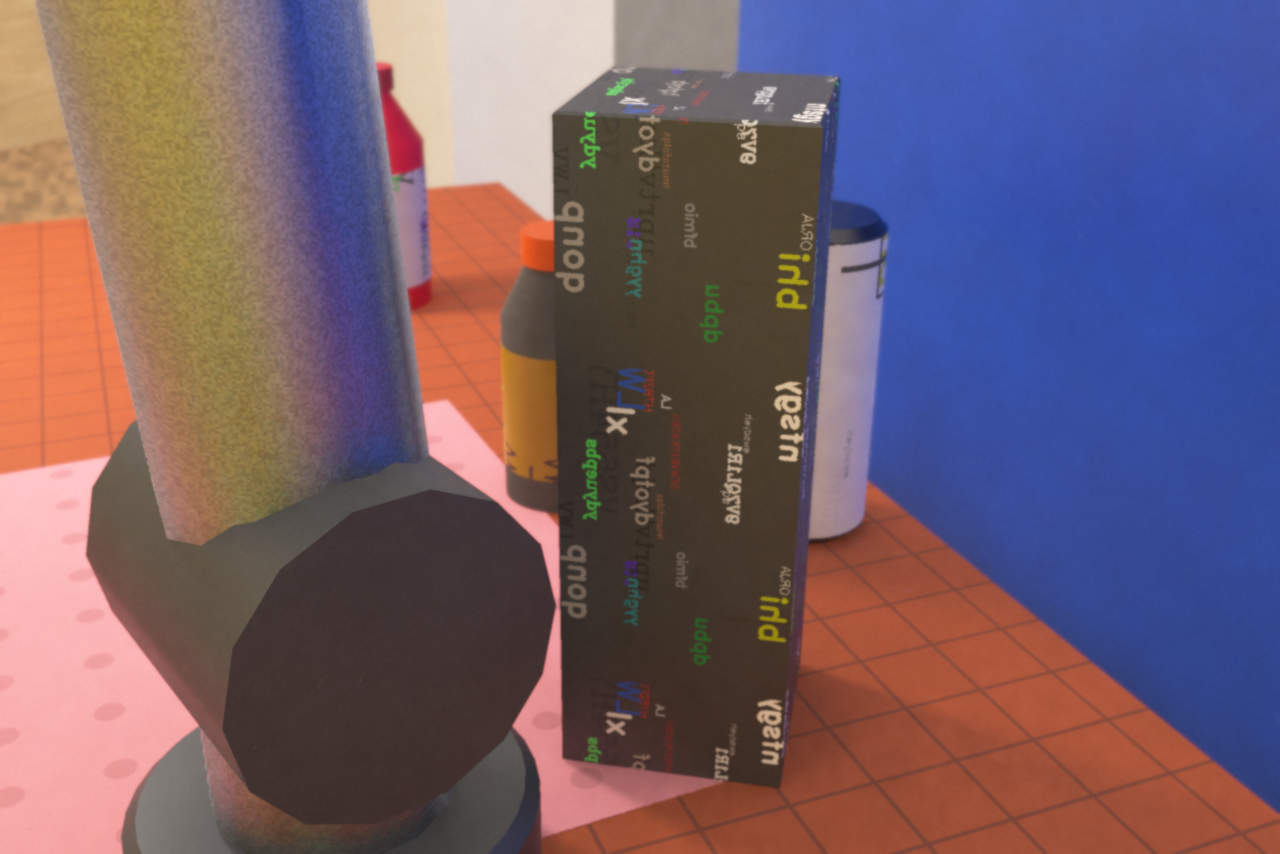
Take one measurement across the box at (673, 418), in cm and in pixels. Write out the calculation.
Real size ≈ 21.4 cm
Edges: (649, 770), (698, 70)
Size in the image = √((698 - 649)² + (770 - 70)²) = 702 px
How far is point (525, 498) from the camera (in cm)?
58.8
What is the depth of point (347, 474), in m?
0.300
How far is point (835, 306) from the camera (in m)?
0.518
